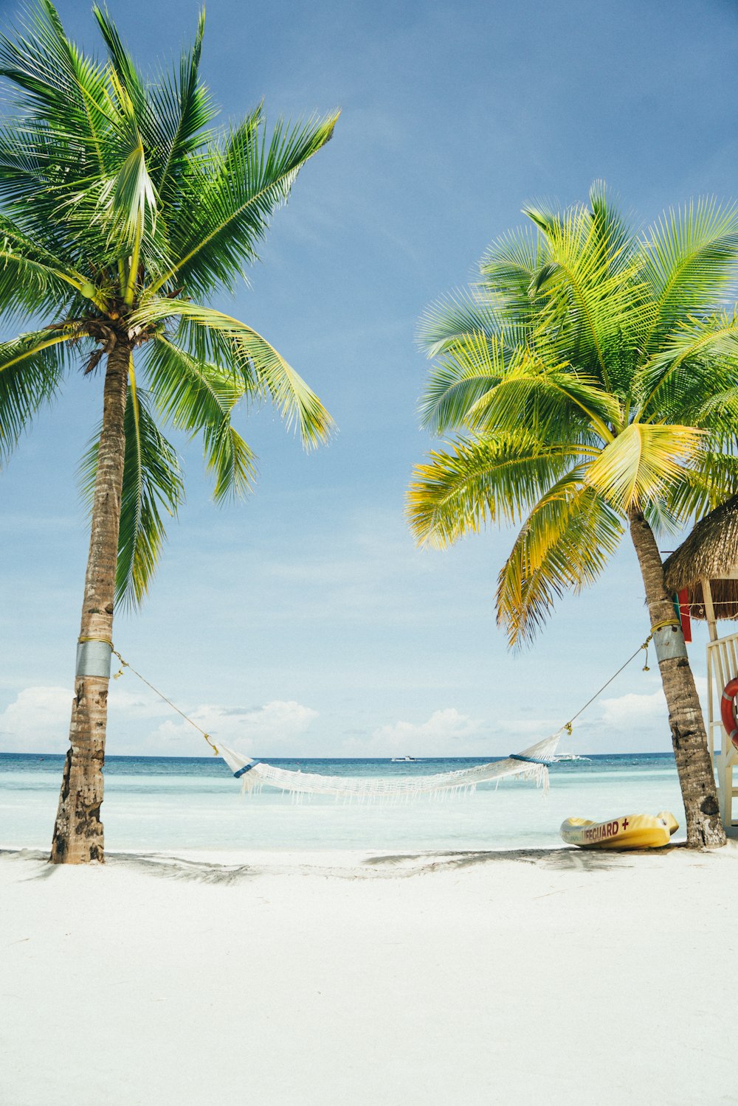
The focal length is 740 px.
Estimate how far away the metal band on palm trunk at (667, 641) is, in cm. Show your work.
Edges: (666, 625), (673, 659)
True size ≈ 21.2 cm
Apparent size = √((673 - 666)² + (659 - 625)²) = 35 px
Distance from the camera = focal length · true size / apparent size = 740 · 21.2 / 35 = 448.2 cm
